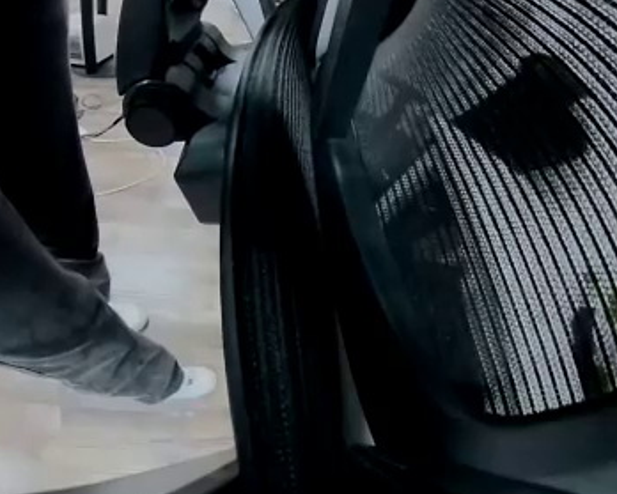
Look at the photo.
What depth would a depth sensor at the camera report for the spot at pixel (140, 438)?
Answer:
72.4cm
So how far away from us is the spot at pixel (132, 277) in this picture?
Answer:
102.8cm
How much farther than the spot at pixel (126, 432) is the spot at pixel (133, 317) from the camera?
Answer:
23.3cm
How far does the spot at pixel (190, 255) lie from the point of view of this shot?
Answer:
118.5cm
Estimate depth: the spot at pixel (149, 262).
Answer:
109.1cm
Depth to the spot at pixel (105, 176), please.
Answer:
120.9cm
For the log: distance between the spot at pixel (126, 432) and the spot at pixel (190, 255)?
Answer:
79.3cm
